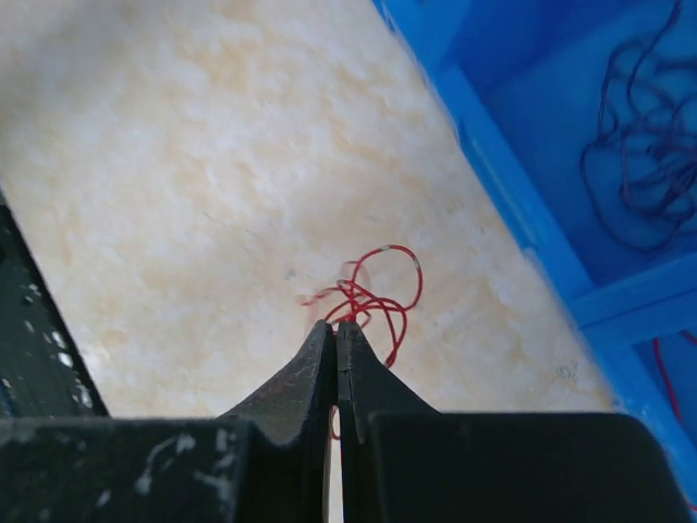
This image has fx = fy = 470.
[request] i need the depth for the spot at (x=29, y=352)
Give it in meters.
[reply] 0.352 m.
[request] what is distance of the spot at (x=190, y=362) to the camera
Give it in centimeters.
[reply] 31.7 cm.
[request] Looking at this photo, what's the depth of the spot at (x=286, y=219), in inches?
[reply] 12.2 in.
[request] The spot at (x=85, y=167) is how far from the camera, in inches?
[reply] 14.2 in.
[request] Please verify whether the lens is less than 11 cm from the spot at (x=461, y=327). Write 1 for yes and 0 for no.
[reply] 0
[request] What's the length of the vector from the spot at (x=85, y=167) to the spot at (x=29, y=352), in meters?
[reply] 0.146 m.
